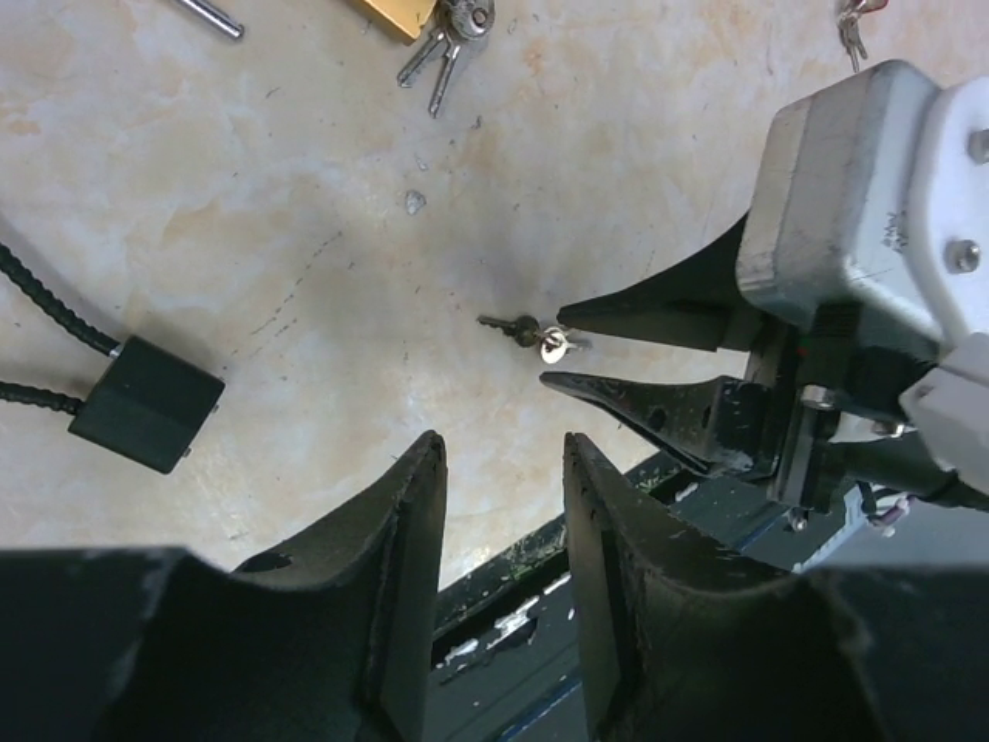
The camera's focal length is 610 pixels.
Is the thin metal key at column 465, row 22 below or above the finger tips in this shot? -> above
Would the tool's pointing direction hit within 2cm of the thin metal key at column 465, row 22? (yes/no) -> no
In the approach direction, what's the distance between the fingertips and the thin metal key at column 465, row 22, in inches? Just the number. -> 6.4
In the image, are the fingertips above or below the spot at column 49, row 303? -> below
